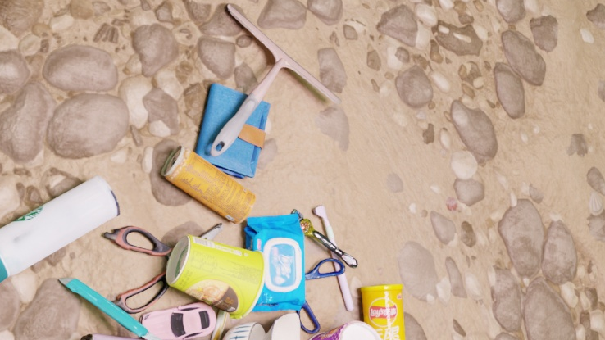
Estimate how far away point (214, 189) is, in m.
1.136
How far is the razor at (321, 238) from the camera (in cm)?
125.3
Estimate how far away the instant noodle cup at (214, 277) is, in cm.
112.5
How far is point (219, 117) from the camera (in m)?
1.182
